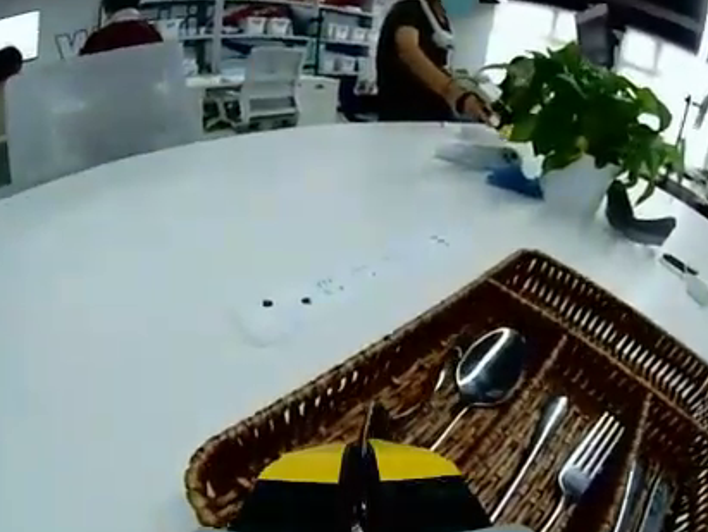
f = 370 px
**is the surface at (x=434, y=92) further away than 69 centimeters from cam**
yes

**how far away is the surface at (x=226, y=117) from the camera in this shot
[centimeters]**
roughly 239.6 centimeters

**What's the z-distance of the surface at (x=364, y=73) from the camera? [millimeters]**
roughly 4244 millimeters

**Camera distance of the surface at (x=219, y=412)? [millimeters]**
roughly 206 millimeters

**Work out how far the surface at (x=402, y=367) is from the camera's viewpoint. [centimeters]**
roughly 23.1 centimeters

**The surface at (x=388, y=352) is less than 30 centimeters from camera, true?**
yes

